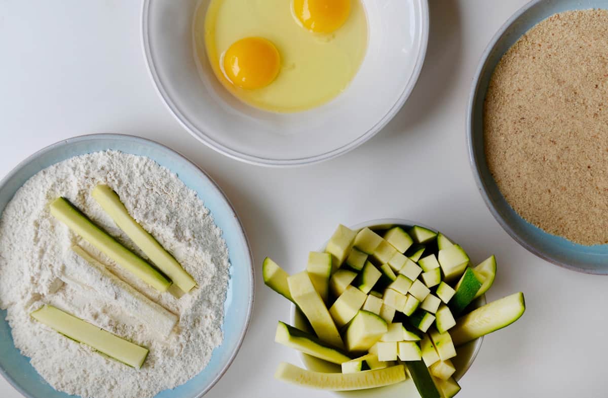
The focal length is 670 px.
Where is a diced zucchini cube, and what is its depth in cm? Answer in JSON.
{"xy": [340, 245], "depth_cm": 41.2}
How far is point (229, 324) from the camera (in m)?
0.465
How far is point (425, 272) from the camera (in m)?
0.417
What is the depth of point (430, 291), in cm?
41.5
